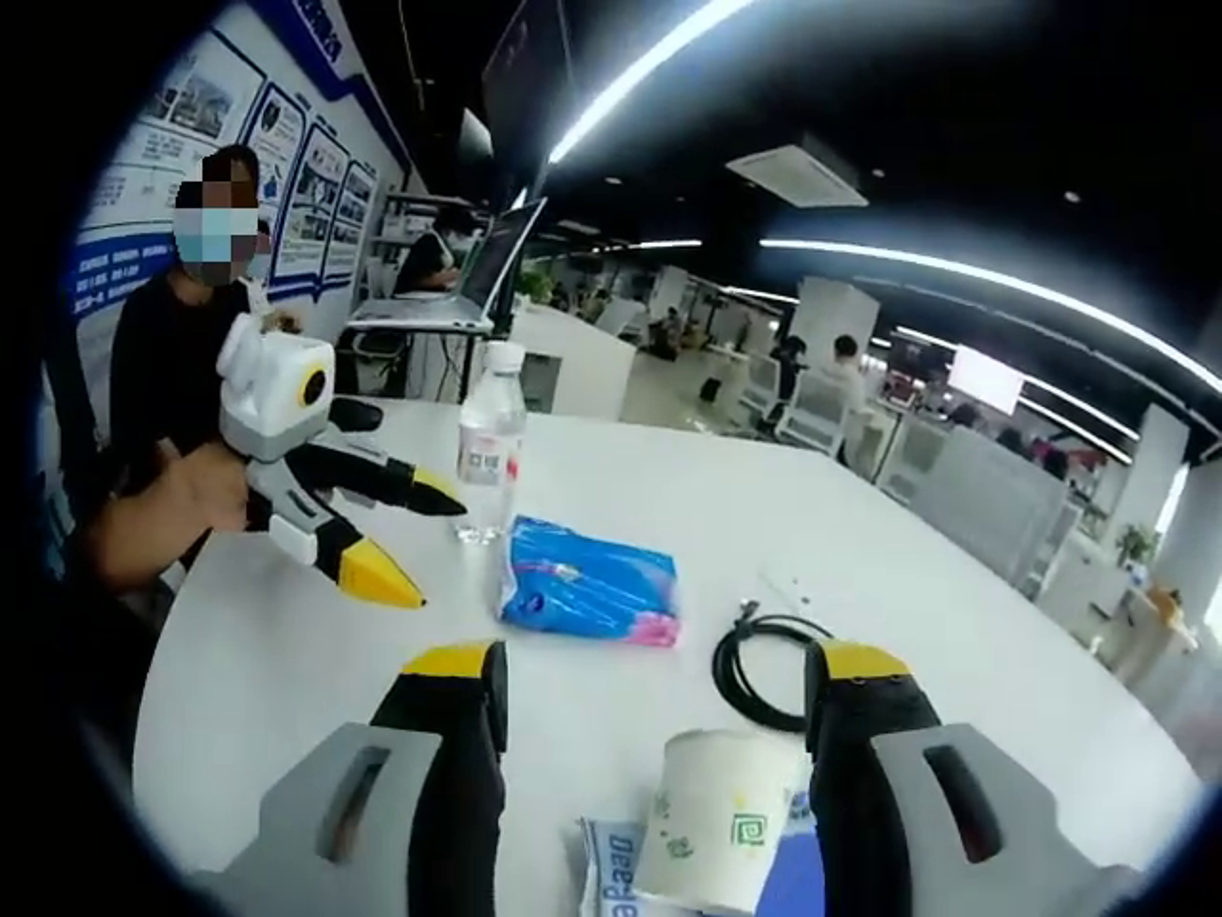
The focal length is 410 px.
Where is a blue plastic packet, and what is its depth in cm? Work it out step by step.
Position in the image: (575, 583)
Edges: (507, 569), (677, 597)
Size in pixels = √((677 - 507)² + (597 - 569)²) = 172 px
Physical size ≈ 12.9 cm
Distance from the camera = focal length × physical size / size in pixels = 410 × 12.9 / 172 = 30.8 cm
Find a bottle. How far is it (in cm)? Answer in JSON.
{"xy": [493, 409], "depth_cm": 29.8}
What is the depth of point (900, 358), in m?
3.240
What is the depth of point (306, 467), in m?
0.191
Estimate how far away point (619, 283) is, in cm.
549.7
